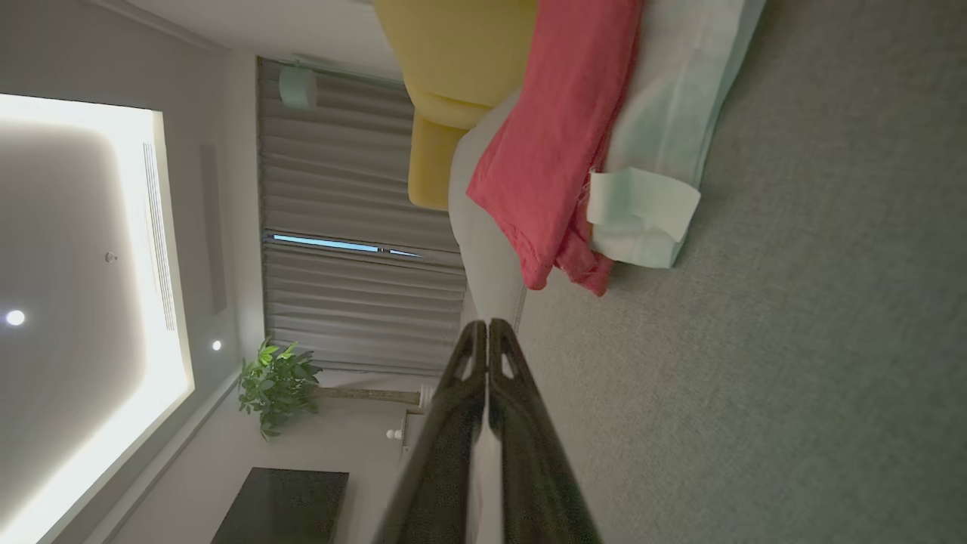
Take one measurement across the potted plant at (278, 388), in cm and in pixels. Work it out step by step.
Physical size ≈ 73.9 cm
Endpoints: (275, 435), (281, 351)
Apparent size = √((281 − 275)² + (435 − 351)²) = 84 px
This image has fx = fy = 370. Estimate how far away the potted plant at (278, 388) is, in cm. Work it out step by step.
Distance = focal length × physical size ÷ apparent size = 370 × 73.9 ÷ 84 = 325.5 cm
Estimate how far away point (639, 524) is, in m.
0.178
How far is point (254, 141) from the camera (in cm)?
322.3
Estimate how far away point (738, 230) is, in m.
0.144
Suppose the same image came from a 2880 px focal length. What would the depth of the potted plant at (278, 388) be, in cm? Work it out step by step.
Distance = focal length × physical size ÷ apparent size = 2880 × 73.9 ÷ 84 = 2533.7 cm
